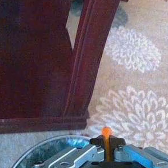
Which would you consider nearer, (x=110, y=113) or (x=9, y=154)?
(x=9, y=154)

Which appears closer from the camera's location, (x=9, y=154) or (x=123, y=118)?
(x=9, y=154)

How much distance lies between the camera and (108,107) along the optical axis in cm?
81.2

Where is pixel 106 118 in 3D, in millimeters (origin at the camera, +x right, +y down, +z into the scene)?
(78, 121, 775)

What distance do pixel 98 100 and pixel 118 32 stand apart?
18.72 inches

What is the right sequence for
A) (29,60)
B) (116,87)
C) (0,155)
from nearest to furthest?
(0,155), (29,60), (116,87)

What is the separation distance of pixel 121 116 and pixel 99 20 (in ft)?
1.37

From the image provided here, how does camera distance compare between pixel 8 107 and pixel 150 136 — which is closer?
pixel 8 107

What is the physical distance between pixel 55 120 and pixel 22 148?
12.3 cm

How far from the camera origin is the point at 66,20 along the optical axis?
2.898 feet

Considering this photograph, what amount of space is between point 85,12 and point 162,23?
1033mm

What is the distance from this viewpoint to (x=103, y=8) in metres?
0.46

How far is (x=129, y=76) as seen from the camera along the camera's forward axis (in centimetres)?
95.0

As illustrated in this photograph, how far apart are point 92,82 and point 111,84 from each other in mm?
301

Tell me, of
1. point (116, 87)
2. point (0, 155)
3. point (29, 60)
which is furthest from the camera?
point (116, 87)

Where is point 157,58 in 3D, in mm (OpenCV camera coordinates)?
(364, -126, 1092)

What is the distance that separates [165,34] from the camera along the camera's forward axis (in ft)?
4.17

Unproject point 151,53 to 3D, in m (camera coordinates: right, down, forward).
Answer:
(0.336, -0.150, 1.105)

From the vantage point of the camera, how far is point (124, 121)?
786 millimetres

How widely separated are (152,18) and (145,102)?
2.309 ft

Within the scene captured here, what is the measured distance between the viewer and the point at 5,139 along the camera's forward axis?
645mm

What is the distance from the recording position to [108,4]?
0.46 meters

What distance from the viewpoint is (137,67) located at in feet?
3.30
